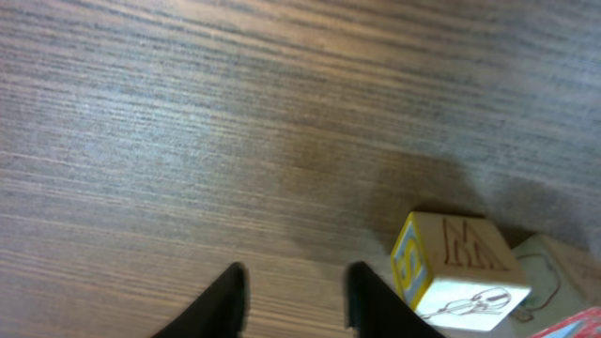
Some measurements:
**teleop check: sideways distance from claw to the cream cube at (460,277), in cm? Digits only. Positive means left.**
-4.9

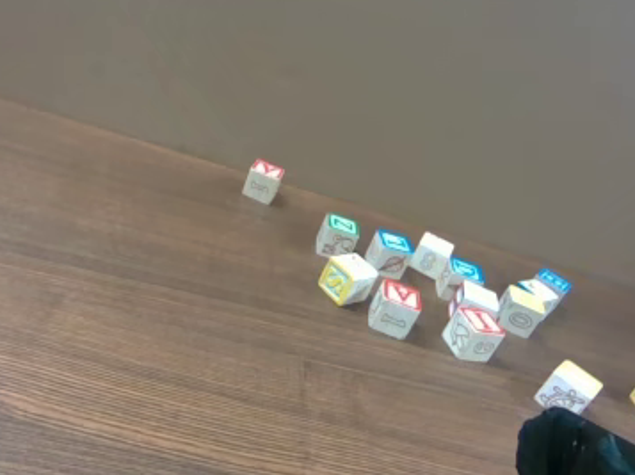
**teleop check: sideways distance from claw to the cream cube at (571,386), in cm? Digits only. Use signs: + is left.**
-22.7

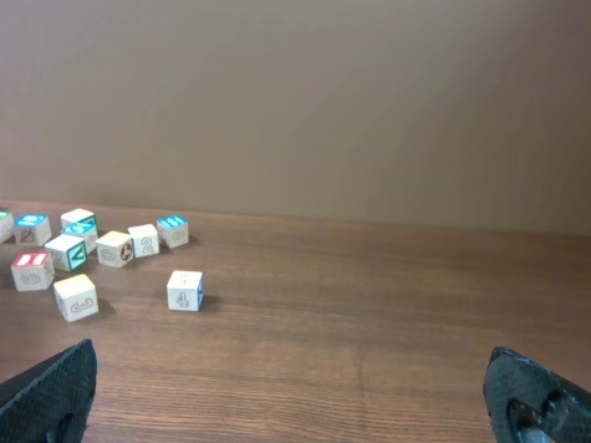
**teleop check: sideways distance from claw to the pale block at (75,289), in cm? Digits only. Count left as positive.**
20.8

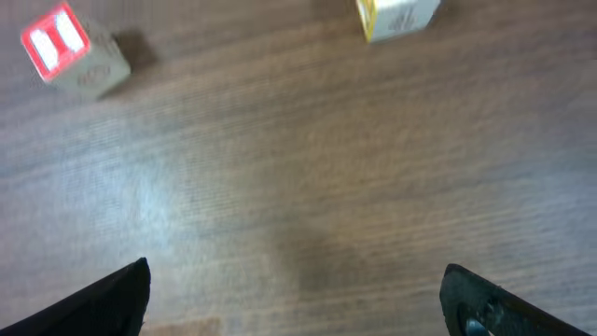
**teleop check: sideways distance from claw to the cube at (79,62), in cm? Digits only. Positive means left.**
10.6

